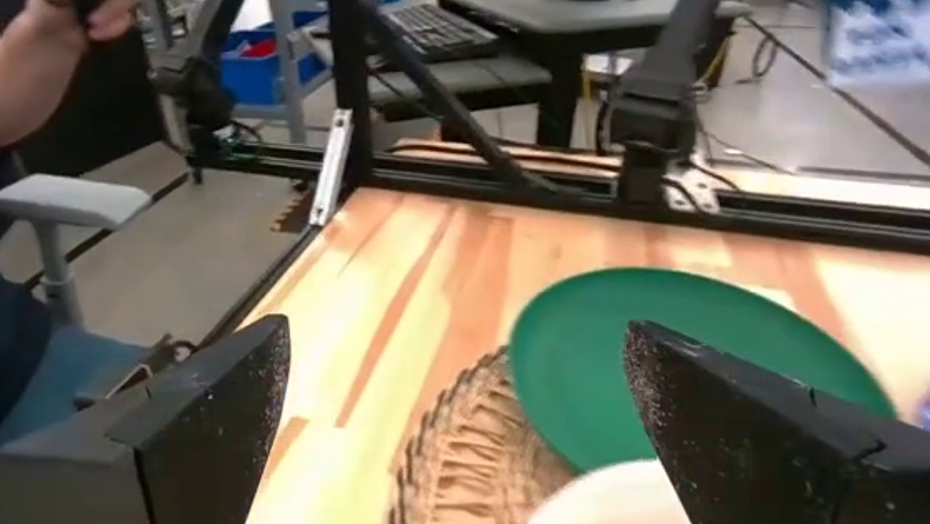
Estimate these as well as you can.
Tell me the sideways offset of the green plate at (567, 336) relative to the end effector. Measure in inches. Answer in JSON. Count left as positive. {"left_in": -4.8}
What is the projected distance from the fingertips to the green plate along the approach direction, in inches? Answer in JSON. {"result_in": 12.1}
